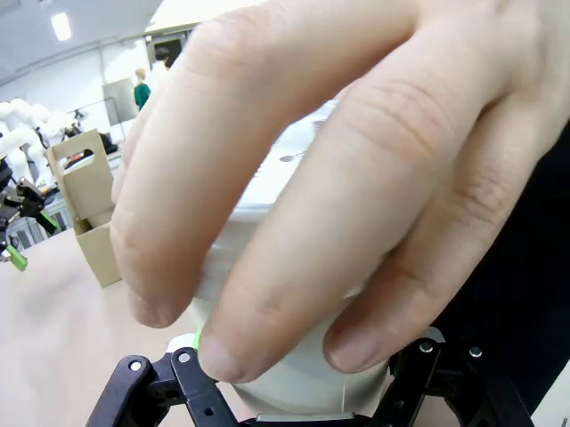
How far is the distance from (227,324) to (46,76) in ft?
21.846

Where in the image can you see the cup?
(294, 378)

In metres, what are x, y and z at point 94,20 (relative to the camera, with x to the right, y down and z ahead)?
(-2.777, -2.936, 3.500)

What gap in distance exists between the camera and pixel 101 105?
16.887ft

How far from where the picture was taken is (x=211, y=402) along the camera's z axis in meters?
0.077

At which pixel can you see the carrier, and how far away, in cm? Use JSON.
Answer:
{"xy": [85, 209], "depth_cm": 47.0}

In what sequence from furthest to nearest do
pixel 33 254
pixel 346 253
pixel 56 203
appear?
1. pixel 56 203
2. pixel 33 254
3. pixel 346 253

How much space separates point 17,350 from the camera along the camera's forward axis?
0.312m

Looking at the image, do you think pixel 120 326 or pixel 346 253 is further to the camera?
pixel 120 326

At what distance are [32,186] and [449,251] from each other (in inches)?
22.00

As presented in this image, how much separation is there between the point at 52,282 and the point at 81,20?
4751 mm

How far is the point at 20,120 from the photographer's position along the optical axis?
1.529m

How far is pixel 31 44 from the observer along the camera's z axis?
3186mm

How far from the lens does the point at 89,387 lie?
0.258m

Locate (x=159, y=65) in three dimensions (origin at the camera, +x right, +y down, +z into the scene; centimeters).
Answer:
(-162.1, -201.6, 366.3)

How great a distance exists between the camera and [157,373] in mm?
92

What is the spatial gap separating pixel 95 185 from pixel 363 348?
52.1 cm

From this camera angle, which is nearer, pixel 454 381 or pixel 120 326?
pixel 454 381

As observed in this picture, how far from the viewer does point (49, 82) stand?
4.423 meters
